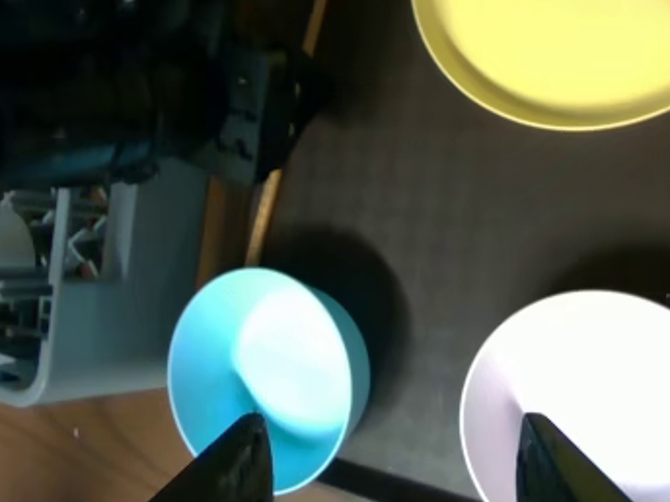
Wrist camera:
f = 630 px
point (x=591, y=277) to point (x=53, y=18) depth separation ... 3.7 inches
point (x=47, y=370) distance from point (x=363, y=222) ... 7.3 inches
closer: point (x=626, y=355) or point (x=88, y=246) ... Point (x=626, y=355)
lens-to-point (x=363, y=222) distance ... 14.3 inches
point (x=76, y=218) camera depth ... 13.8 inches
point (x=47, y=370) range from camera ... 13.6 inches
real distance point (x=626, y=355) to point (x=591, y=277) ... 1.7 inches
